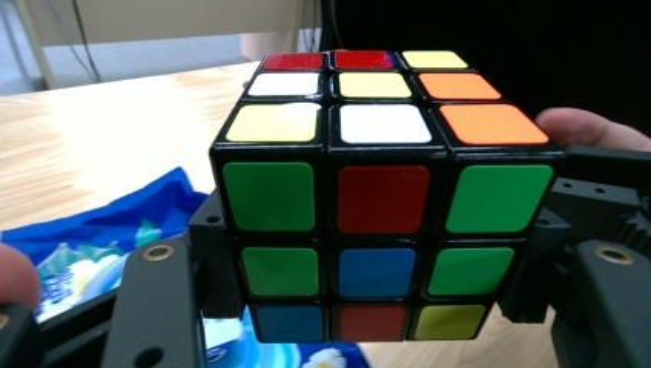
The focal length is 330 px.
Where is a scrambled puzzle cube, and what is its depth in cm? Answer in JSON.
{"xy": [380, 201], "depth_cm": 6.4}
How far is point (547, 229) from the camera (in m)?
0.07
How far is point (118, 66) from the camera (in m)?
1.48
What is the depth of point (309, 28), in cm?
190.5
